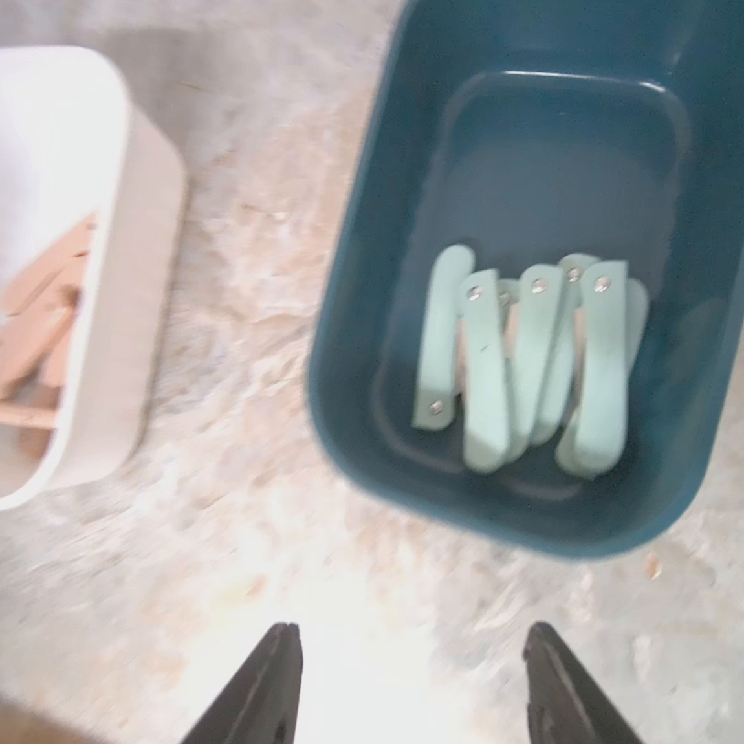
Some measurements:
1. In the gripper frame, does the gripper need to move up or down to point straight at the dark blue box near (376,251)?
up
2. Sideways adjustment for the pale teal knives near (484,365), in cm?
right by 3.7 cm
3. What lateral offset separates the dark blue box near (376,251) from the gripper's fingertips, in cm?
left by 2.0 cm
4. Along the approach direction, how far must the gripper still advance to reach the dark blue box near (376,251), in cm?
18.1 cm
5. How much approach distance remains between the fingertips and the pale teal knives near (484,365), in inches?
5.8 in
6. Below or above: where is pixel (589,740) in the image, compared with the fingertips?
below
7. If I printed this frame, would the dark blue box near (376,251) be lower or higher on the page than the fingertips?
higher
